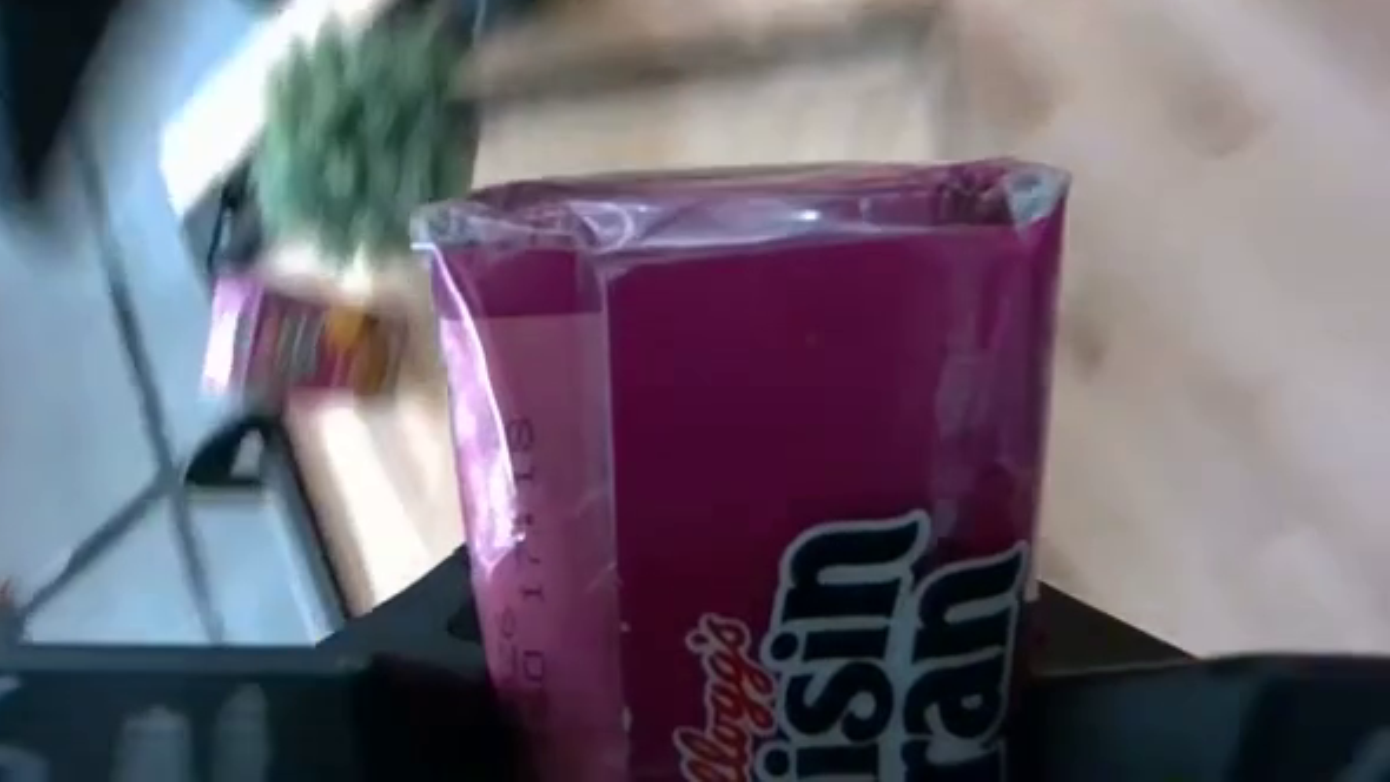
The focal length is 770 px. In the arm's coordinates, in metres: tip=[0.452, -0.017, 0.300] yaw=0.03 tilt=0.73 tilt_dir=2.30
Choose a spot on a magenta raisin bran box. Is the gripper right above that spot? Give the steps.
Magenta raisin bran box: at (788, 453)
Going straight down, the gripper lands at: (976, 503)
Offset right in the image ≈ 0.029 m (measured parallel to the ground, though from here the point appears left of the landing spot)
Offset up in the image ≈ 0.002 m
Image right, in the arm's axes = (cos(yaw), sin(yaw)) = (cos(0.03), sin(0.03)) = (1.000, 0.030)
Image up, in the arm's axes = (-sin(yaw), cos(yaw)) = (-0.030, 1.000)
Move = offset right * image right + offset up * image up = 0.029 * (1.000, 0.030) + 0.002 * (-0.030, 1.000) = (0.029, 0.003) m
Goal = tip + move = (0.452, -0.017) + (0.029, 0.003) = (0.481, -0.014) m
Distance to move = sqrt(0.029^2 + 0.003^2) = 0.029 m
Lined up (within 0.02 m)? 0.029 >= 0.02, so no
